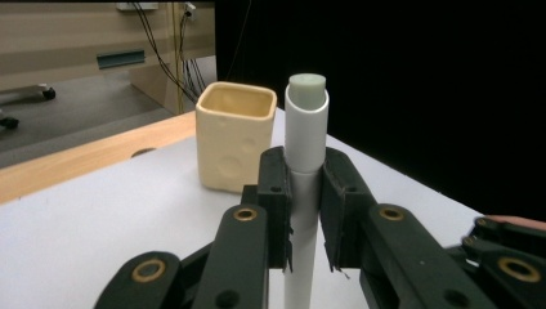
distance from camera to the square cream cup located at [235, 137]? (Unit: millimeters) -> Looks like 288 millimeters.
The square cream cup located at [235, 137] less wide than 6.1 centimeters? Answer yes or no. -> No.
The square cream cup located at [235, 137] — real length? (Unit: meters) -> Roughly 0.130 meters.
